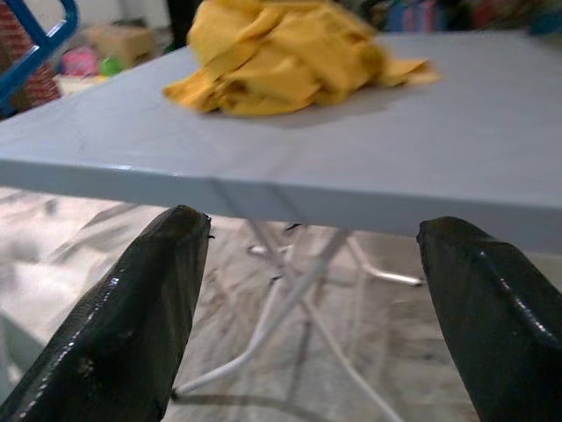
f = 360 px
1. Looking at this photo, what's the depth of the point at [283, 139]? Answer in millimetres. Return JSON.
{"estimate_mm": 356}
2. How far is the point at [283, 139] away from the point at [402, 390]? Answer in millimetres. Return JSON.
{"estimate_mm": 748}
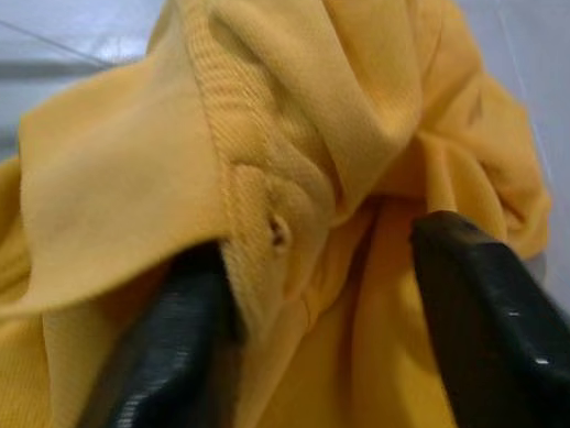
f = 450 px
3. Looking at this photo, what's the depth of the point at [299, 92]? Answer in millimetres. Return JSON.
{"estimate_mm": 86}
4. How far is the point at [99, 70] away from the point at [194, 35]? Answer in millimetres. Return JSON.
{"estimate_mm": 127}
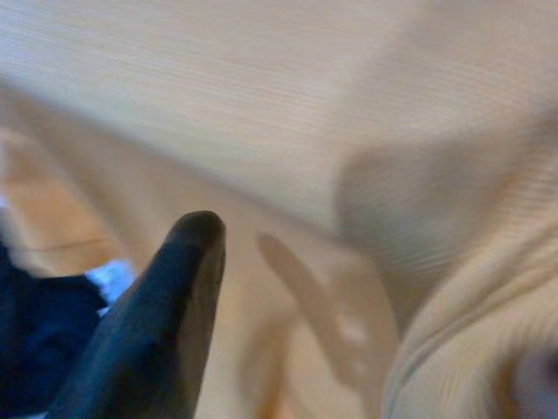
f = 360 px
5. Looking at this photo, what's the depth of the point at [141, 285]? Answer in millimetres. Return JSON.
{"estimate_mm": 69}
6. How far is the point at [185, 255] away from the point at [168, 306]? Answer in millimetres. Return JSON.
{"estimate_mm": 13}
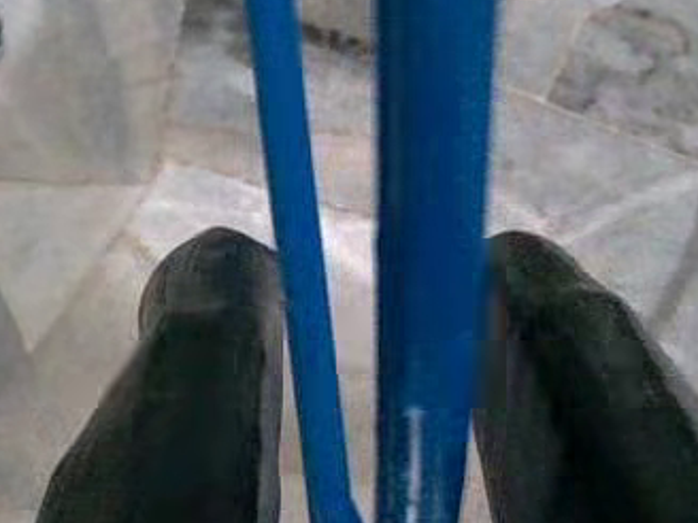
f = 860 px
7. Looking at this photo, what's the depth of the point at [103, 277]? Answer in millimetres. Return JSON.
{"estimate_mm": 759}
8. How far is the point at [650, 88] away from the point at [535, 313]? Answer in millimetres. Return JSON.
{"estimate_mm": 833}
